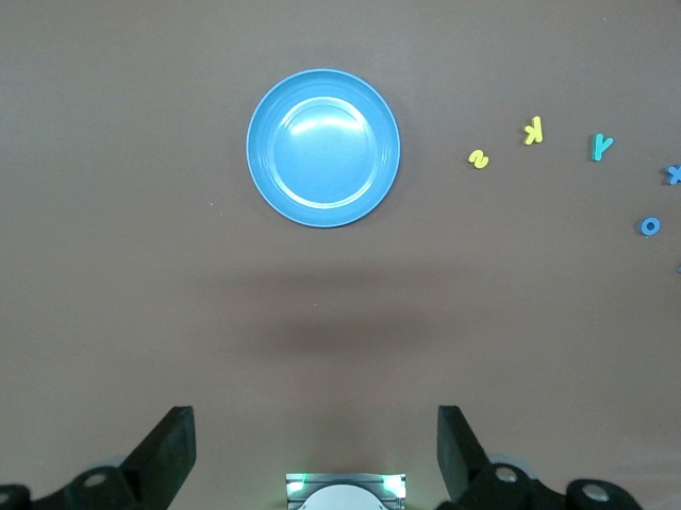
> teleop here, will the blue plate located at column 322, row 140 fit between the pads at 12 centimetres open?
No.
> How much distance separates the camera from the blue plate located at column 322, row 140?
21.3 inches.
